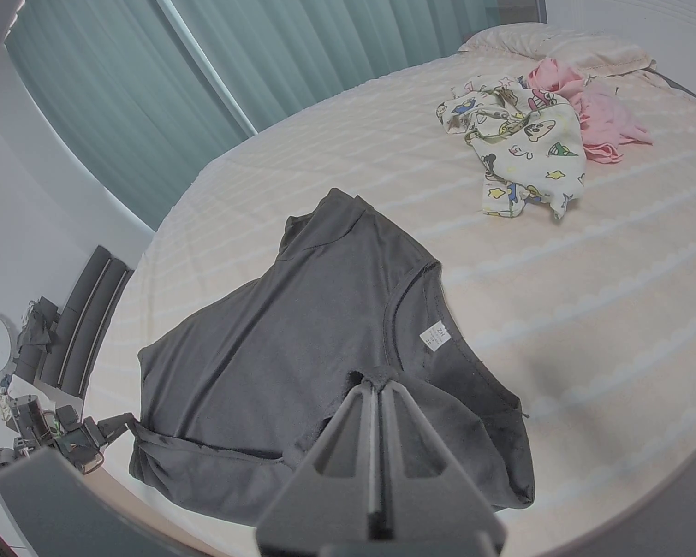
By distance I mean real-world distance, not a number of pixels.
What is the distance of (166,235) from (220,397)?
33.07 inches

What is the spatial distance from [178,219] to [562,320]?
3.887 feet

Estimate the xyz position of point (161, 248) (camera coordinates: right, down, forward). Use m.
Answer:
(-0.704, -0.100, 0.774)

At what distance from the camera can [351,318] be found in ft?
0.90

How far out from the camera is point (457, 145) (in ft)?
1.22

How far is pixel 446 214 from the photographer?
30.0 cm

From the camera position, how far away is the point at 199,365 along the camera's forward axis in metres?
0.35

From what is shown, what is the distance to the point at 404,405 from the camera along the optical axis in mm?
76

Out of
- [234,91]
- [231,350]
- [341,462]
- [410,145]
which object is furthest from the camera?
[234,91]

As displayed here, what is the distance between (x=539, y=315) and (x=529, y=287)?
32 millimetres

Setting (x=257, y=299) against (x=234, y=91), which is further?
(x=234, y=91)

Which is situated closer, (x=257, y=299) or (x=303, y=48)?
(x=257, y=299)

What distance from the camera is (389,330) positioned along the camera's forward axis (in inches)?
9.51

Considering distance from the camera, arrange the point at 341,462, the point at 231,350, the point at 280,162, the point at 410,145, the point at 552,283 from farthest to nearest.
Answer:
1. the point at 280,162
2. the point at 410,145
3. the point at 231,350
4. the point at 552,283
5. the point at 341,462

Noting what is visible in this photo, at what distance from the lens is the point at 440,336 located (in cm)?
21.7

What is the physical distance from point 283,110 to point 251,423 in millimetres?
1625

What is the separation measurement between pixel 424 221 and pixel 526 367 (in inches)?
8.51

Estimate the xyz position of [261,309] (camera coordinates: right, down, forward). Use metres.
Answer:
(-0.126, 0.046, 0.340)

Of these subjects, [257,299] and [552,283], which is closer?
[552,283]

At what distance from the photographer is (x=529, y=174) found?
0.735 ft

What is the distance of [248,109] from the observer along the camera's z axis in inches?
49.89

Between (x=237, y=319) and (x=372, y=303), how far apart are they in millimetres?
217

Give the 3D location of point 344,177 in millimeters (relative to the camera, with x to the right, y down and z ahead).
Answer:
(-10, -204, 461)
